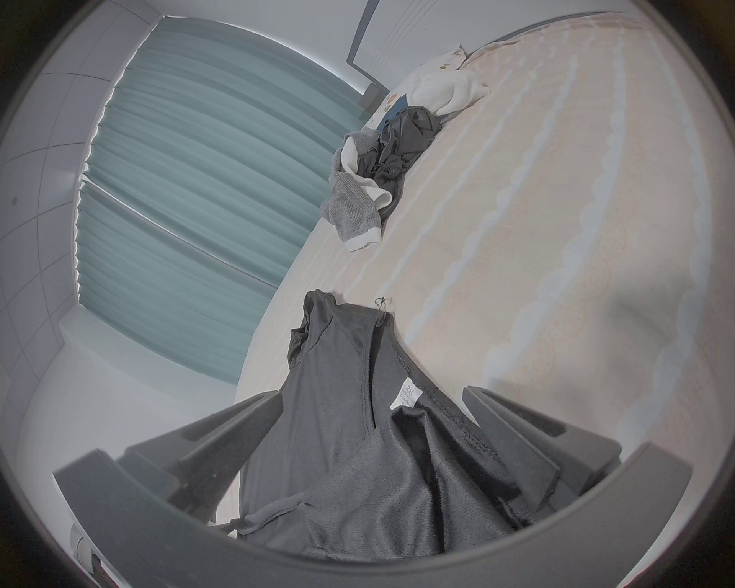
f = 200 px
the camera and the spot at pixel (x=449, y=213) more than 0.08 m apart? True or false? true
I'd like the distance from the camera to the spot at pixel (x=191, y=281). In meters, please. 1.404 m
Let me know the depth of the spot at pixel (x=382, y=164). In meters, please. 0.336 m
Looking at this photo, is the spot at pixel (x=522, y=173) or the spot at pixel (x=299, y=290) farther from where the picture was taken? the spot at pixel (x=299, y=290)
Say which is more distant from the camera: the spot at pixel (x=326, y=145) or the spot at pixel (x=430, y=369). the spot at pixel (x=326, y=145)
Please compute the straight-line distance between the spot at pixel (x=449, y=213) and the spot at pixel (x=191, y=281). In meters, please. 2.046 m
